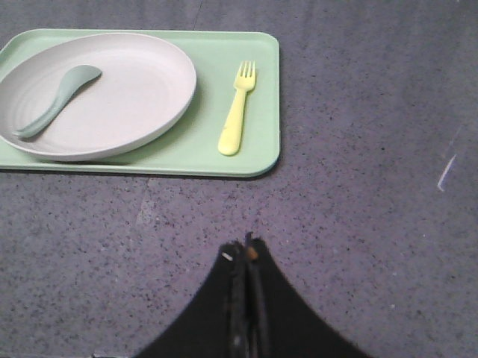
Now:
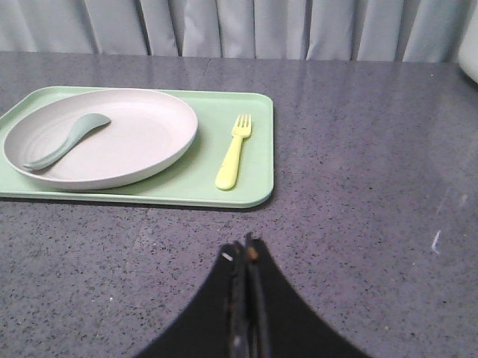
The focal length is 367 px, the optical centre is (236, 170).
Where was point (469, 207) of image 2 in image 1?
out of view
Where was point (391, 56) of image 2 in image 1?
out of view
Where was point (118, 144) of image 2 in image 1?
[112, 101]
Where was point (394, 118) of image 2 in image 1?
[413, 60]
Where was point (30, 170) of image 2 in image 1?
[21, 138]
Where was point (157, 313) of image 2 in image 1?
[164, 294]
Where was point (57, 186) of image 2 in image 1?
[52, 159]
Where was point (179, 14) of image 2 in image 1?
out of view
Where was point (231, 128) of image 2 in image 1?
[233, 79]
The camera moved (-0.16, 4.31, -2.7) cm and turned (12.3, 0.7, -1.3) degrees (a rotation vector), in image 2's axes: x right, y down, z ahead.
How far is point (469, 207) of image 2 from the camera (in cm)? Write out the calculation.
Match in image 1: out of view, so can't triangulate
Depth by eye ~ 38.1 cm
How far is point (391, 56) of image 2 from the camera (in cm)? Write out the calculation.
Match in image 1: out of view, so can't triangulate
Depth by eye ~ 72.6 cm
